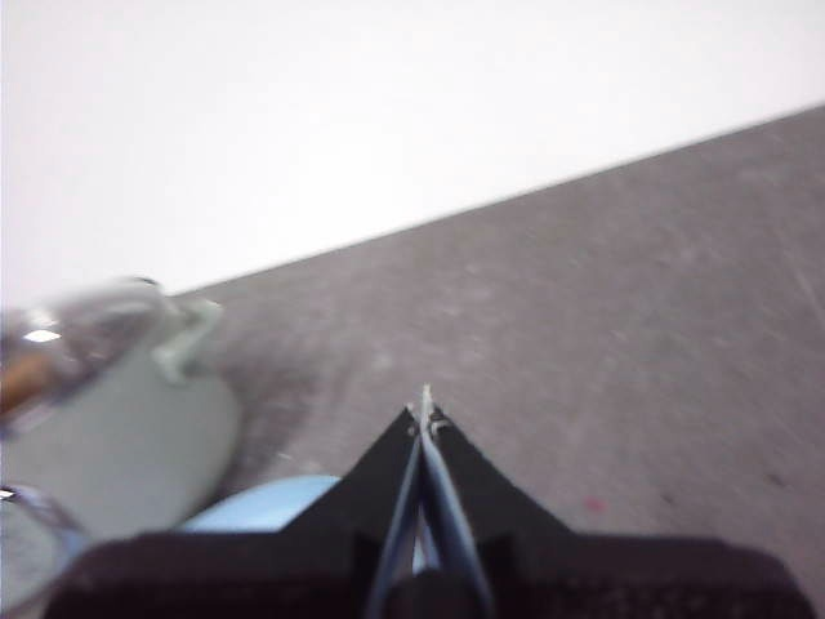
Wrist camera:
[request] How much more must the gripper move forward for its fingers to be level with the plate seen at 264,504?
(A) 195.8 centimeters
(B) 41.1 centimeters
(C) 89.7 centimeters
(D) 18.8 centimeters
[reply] D
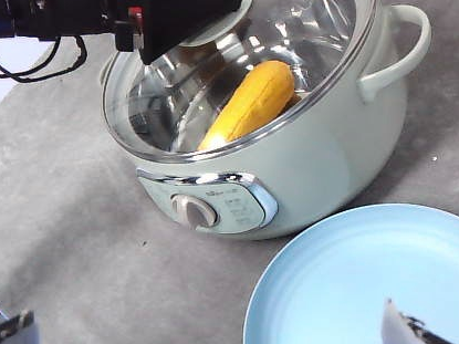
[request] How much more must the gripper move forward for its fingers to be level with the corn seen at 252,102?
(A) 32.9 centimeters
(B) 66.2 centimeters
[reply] A
